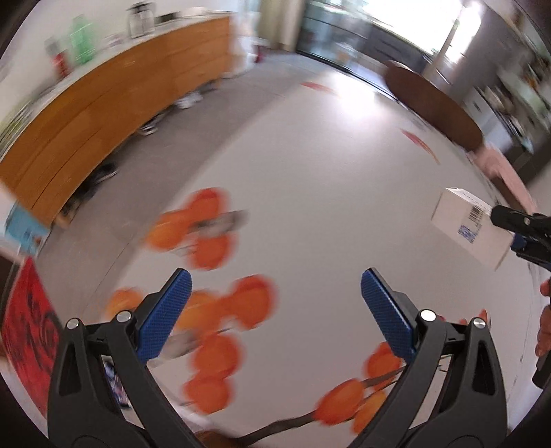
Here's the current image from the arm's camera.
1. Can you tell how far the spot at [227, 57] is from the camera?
134 centimetres
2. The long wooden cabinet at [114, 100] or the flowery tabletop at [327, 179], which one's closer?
the flowery tabletop
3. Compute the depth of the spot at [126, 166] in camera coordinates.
108 centimetres
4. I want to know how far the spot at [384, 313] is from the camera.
8 centimetres
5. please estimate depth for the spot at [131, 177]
105 centimetres
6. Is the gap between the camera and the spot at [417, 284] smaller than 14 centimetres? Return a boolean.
false
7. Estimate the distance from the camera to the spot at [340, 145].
33 centimetres
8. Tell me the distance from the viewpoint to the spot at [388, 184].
31 centimetres
